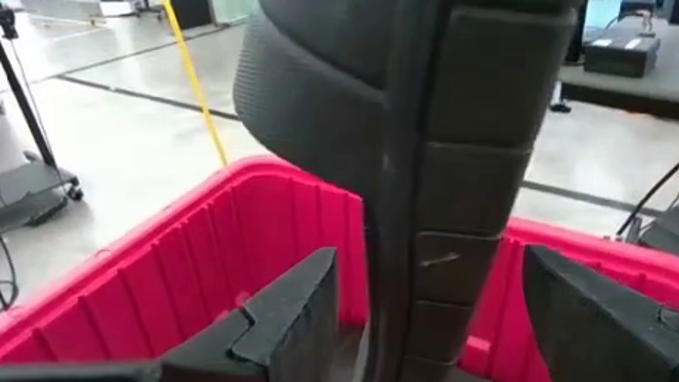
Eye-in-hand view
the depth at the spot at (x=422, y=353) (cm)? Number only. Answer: 12
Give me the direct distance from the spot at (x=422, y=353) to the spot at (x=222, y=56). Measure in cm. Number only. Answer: 490
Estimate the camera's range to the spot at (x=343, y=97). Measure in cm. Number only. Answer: 8
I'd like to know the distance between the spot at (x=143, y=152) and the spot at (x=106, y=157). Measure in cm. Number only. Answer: 21
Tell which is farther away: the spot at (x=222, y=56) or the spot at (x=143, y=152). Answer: spot at (x=222, y=56)
